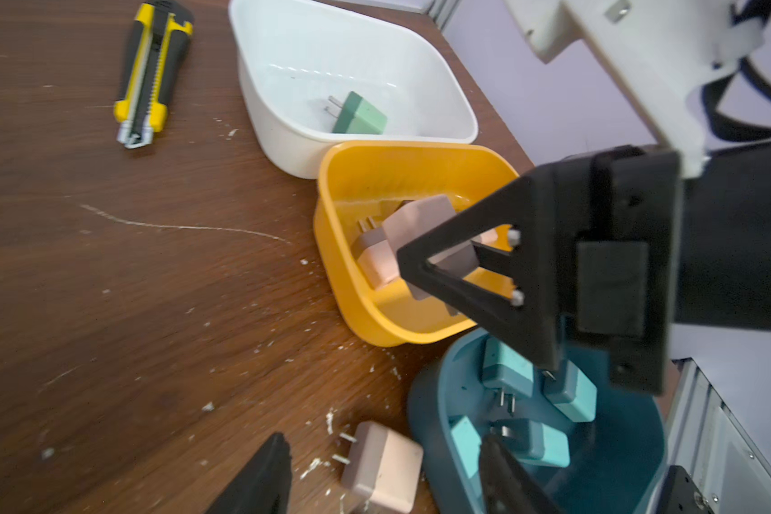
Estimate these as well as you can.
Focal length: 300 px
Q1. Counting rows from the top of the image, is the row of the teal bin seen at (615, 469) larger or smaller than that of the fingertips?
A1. larger

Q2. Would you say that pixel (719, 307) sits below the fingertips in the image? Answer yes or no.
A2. no

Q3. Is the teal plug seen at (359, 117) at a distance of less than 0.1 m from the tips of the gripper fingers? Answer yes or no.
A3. no

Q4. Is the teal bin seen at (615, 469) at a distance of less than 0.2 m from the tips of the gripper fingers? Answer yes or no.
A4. no

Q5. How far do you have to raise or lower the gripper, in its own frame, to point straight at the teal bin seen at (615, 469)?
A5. 0.187 m down

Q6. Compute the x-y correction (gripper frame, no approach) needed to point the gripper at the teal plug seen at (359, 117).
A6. 0.020 m left, then 0.075 m up

